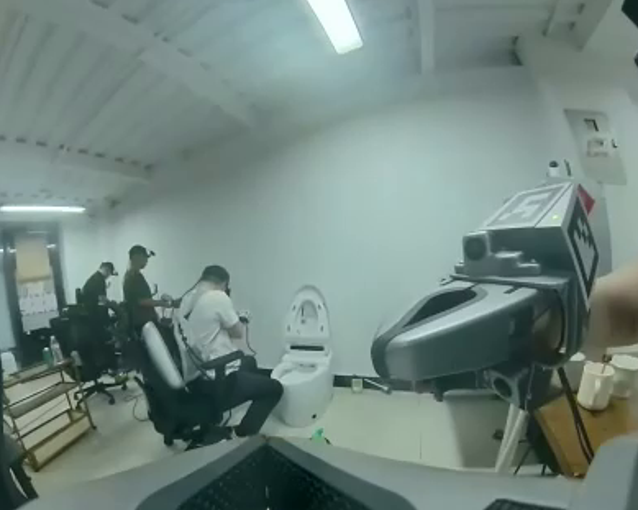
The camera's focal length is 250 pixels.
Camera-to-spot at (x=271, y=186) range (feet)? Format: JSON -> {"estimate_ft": 8.0}
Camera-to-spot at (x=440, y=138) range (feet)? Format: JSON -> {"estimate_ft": 6.5}
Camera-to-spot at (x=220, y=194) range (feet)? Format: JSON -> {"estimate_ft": 8.6}
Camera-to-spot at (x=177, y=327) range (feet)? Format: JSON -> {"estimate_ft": 3.8}
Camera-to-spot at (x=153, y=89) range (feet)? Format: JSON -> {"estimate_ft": 5.7}
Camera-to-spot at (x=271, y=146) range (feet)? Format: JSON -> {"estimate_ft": 8.1}
